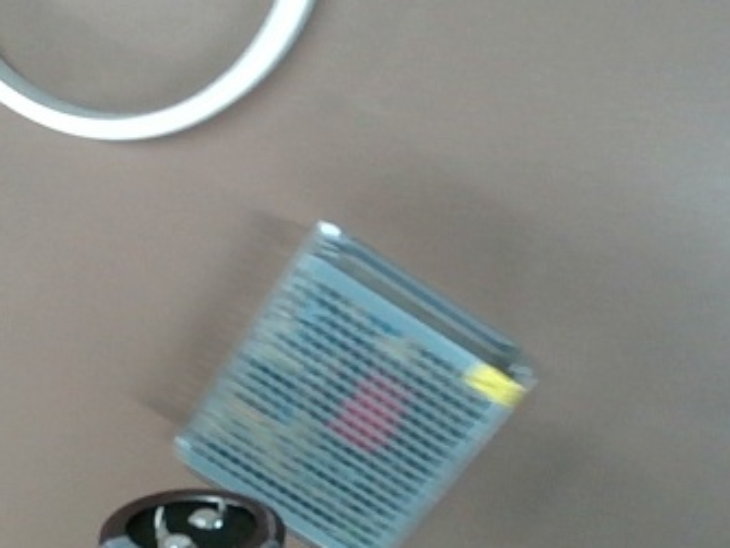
How far does the point at column 604, row 431 lie from the point of view of this shot, in mm?
Roughly 393 millimetres

What is the distance between the point at column 551, row 535 and the point at column 66, row 225, measured point to point, in mm?
Roughly 267 millimetres

From the point at column 372, row 282, how far is the point at column 593, row 400, in mm?
Roughly 119 millimetres

Taking depth into account, what's the distance between the point at column 536, row 337 and the point at column 16, row 503, in mm?
Roughly 266 millimetres

